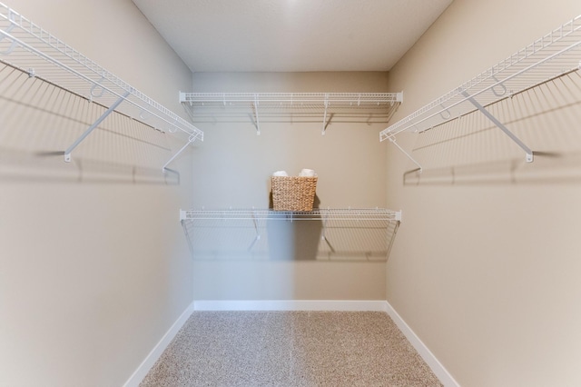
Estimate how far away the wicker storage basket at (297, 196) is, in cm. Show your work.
Opposite edges: (271, 192), (316, 192)
Real span ≈ 34.1 cm
Span in the image = 316 − 271 = 45 px
Focal length ≈ 290 px
Distance from the camera = focal length × real span / span in the image = 290 × 34.1 / 45 = 219.8 cm
